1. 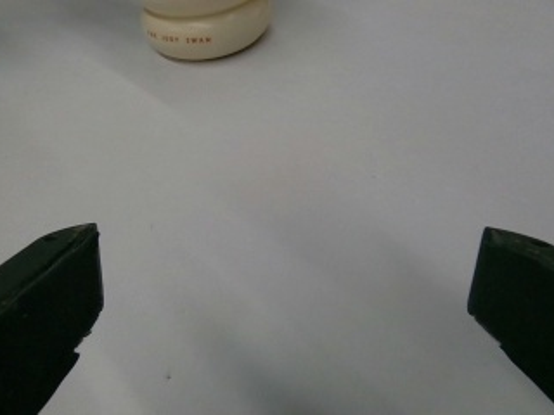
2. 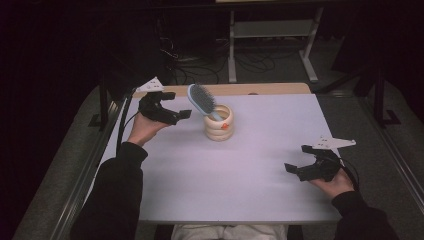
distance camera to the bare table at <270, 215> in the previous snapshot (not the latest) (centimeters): 18
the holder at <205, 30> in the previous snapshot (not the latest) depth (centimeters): 26
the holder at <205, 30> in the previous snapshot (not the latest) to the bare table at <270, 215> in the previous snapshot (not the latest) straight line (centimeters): 16
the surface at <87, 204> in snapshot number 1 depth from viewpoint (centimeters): 20
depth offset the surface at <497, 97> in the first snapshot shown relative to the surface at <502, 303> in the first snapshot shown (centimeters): 15
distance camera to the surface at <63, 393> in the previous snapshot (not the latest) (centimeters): 14
